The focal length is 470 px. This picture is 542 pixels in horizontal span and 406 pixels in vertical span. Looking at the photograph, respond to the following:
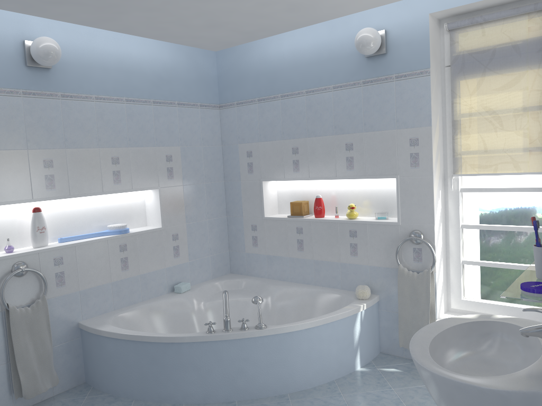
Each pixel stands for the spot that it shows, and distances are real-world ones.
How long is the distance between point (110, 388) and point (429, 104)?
2863mm

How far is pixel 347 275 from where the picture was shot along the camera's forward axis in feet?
12.1

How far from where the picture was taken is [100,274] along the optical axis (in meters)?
3.44

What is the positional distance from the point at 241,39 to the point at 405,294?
86.1 inches

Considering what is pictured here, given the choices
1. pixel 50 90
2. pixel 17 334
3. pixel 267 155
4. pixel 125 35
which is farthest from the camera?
pixel 267 155

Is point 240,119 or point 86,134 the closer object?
point 86,134

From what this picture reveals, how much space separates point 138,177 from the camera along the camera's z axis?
12.1 ft

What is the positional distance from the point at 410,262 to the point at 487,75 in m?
1.35

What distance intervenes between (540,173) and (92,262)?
10.1 feet

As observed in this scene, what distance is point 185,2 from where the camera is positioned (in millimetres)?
2588

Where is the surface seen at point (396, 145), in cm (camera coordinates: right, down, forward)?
(89, -41, 331)

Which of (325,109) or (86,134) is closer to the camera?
(86,134)

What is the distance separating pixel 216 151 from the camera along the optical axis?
4.34 metres

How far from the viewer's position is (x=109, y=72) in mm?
3478

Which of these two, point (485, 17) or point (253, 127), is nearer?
point (485, 17)

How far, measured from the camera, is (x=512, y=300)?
3.13 m

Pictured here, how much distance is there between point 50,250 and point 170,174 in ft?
3.77

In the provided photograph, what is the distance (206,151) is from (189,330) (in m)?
1.56

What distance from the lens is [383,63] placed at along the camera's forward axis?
3307 mm

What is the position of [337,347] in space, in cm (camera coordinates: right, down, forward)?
(45, 98, 318)

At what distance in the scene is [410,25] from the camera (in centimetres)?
316

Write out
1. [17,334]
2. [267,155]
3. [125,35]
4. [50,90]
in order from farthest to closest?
[267,155]
[125,35]
[50,90]
[17,334]

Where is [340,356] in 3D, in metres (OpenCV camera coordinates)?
(0.47, 1.05, 3.20)
